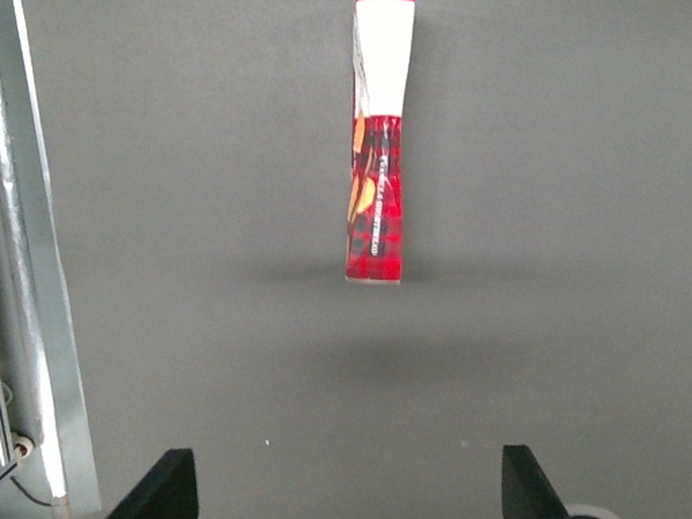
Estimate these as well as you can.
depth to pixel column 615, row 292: 48.5 cm
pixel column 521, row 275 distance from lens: 48.9 cm
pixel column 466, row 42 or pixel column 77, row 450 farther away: Pixel column 77, row 450
